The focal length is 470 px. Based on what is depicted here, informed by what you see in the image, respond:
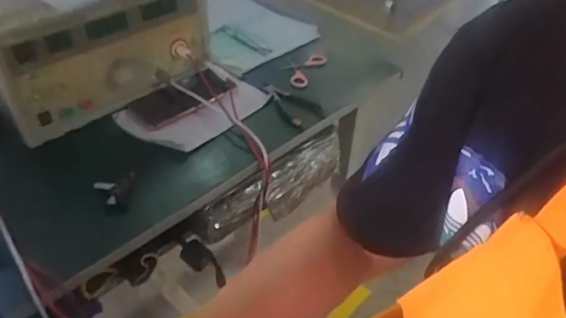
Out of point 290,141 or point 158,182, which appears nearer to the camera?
point 158,182

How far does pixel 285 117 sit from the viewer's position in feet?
2.507

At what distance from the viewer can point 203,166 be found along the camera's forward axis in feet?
2.155

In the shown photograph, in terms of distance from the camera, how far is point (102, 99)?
76.0cm

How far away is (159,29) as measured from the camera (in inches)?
29.99

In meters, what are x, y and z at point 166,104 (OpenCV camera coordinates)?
(-0.192, -0.090, 0.779)

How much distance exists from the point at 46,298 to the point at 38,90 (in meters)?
0.292

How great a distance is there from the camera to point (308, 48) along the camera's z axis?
98.2 centimetres

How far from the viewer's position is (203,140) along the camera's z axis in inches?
27.69

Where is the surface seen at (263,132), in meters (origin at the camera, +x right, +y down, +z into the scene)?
(-0.031, -0.041, 0.728)

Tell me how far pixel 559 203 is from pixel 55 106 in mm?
660

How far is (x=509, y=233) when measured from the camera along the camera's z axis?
22.1cm

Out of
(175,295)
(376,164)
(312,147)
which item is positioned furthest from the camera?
(175,295)

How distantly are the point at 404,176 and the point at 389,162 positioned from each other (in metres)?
0.014

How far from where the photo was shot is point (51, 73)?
65.9 centimetres

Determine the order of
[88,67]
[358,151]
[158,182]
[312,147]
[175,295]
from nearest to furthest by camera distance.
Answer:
[158,182] → [88,67] → [312,147] → [358,151] → [175,295]

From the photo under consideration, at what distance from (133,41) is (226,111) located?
18.6 cm

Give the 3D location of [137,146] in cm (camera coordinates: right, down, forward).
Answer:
(-20.6, -1.7, 67.1)

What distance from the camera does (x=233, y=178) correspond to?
2.121 feet

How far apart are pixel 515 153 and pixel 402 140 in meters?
0.086

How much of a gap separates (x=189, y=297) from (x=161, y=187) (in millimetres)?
700

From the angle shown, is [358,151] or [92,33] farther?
[358,151]

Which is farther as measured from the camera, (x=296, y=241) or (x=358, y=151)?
(x=358, y=151)
